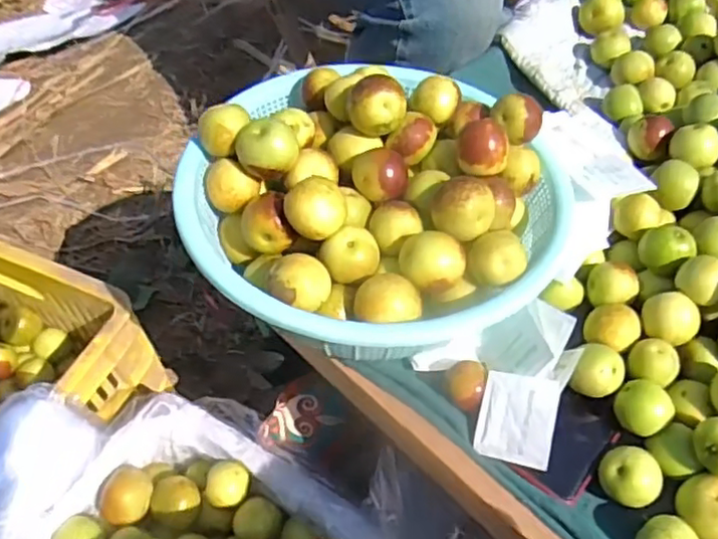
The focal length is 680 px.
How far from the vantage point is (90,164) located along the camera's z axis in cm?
110.9

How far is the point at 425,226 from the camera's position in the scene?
450 millimetres

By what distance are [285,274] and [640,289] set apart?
26.2 cm

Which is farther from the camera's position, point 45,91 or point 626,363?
point 45,91

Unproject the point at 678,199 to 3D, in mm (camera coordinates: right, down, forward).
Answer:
(251, -55, 525)

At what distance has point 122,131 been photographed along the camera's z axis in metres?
1.16

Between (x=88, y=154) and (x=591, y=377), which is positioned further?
(x=88, y=154)

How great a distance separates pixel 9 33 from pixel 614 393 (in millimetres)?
1601

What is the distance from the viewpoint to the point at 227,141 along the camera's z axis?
1.514ft

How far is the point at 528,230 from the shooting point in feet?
1.62

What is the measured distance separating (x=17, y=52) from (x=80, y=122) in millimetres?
388

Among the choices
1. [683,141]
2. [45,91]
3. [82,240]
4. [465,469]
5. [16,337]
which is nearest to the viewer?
[465,469]

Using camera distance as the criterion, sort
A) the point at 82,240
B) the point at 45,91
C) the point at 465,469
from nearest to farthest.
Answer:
the point at 465,469 < the point at 82,240 < the point at 45,91

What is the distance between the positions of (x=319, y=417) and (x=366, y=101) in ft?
1.01

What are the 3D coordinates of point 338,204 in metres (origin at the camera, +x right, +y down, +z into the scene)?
(-0.013, -0.041, 0.427)

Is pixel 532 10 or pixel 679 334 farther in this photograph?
pixel 532 10

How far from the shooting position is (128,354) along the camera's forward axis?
2.247 ft

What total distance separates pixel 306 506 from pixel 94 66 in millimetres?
1098

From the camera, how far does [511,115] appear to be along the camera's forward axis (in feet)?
1.58

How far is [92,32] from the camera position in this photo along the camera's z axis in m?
1.48

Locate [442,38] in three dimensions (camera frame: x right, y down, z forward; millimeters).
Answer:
(77, -214, 625)

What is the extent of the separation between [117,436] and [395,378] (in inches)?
11.43

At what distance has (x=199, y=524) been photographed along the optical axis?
1.964 feet
